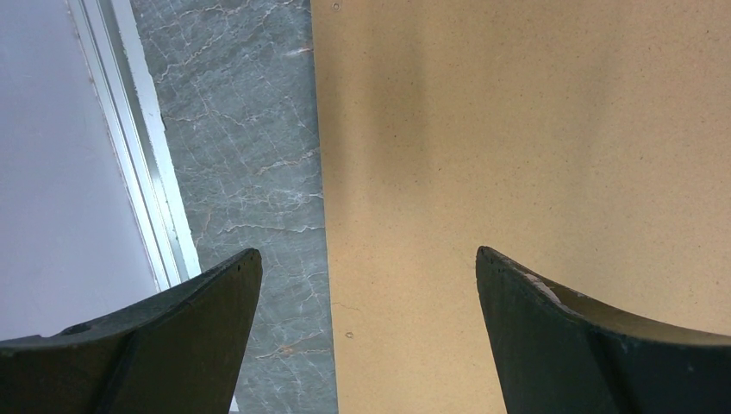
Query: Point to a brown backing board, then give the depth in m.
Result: 517,129, 0.191 m
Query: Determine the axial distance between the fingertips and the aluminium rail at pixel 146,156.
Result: 0.103 m
